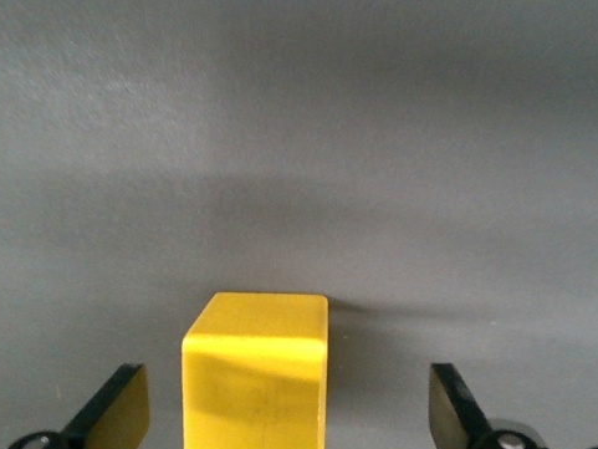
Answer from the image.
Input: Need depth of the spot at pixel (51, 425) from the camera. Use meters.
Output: It's roughly 0.228 meters from the lens.
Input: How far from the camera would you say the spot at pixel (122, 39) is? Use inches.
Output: About 7.8 inches.
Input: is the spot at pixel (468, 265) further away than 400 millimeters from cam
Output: nope
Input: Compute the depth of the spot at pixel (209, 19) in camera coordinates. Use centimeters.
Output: Somewhere near 19.4 centimeters.
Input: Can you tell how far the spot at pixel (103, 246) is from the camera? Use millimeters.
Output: The spot at pixel (103, 246) sits about 212 millimeters away.
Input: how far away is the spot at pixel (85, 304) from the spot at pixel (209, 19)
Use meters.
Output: My estimate is 0.135 meters.
